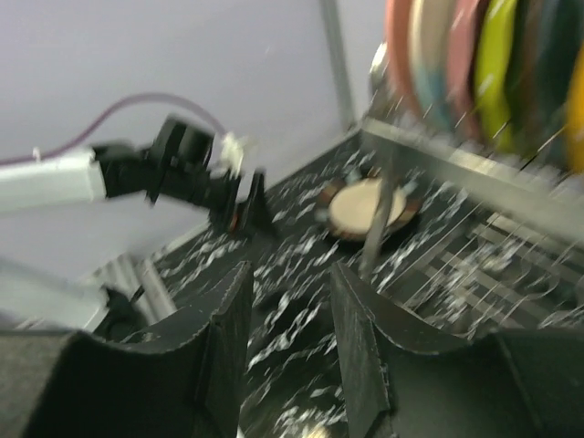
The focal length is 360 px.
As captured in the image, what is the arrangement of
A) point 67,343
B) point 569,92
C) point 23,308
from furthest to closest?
point 23,308 > point 569,92 > point 67,343

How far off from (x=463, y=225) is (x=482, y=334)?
225 millimetres

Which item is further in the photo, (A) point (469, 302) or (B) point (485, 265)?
(B) point (485, 265)

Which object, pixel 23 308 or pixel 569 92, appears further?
pixel 23 308

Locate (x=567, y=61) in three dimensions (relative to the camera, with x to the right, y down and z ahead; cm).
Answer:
(16.5, -9.8, 21.5)

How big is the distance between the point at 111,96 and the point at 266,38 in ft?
1.203

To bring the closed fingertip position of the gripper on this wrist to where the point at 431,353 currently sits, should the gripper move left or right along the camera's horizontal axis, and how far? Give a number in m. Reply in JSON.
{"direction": "right", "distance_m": 0.018}

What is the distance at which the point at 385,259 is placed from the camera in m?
0.671

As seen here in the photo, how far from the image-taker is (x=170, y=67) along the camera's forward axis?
0.742 meters

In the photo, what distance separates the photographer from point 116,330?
1.838 ft

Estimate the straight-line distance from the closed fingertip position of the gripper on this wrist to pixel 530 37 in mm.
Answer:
205

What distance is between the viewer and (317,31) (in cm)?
88.5

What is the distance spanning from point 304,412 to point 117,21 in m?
0.748

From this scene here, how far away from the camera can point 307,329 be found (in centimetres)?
60.8

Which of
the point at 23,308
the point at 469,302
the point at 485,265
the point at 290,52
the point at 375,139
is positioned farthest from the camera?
the point at 290,52

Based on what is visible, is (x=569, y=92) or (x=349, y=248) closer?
(x=569, y=92)

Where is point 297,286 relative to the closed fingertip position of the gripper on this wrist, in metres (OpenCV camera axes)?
(0.006, 0.100, 0.531)

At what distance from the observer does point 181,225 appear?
92.6 centimetres

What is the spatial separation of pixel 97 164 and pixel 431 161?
0.383 metres

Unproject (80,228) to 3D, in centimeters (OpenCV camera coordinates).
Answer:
(-48.6, 1.3, 80.2)

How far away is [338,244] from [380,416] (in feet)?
2.189

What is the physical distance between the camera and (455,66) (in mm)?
256

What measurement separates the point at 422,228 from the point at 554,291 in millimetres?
237

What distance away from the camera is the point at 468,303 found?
569mm

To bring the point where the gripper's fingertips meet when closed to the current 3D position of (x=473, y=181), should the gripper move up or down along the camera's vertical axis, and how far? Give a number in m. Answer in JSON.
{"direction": "up", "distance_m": 0.050}

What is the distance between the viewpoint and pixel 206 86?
80.3 centimetres

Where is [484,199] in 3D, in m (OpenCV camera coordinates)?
(0.141, -0.018, 0.266)
